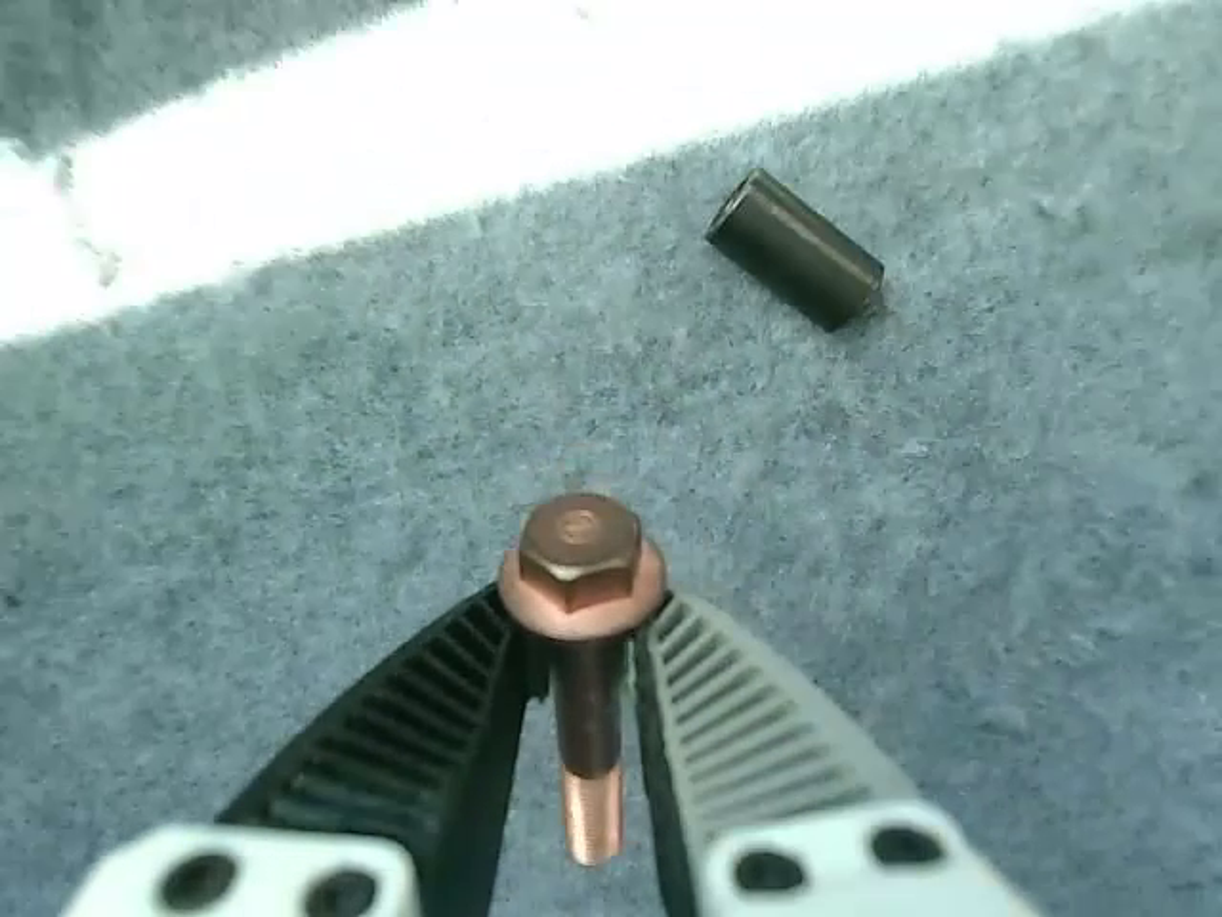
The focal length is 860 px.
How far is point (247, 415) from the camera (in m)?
0.209
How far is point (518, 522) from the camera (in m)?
0.211
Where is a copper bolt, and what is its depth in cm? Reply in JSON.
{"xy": [587, 648], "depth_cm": 11.2}
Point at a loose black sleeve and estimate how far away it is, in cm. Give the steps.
Pixel: (799, 247)
Edge pixels: (772, 289), (826, 220)
Span in the image = sqrt((826 - 772)**2 + (289 - 220)**2) = 88 px
Real span ~ 1.7 cm
Distance = focal length * real span / span in the image = 860 * 1.7 / 88 = 16.6 cm
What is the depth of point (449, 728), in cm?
9.6
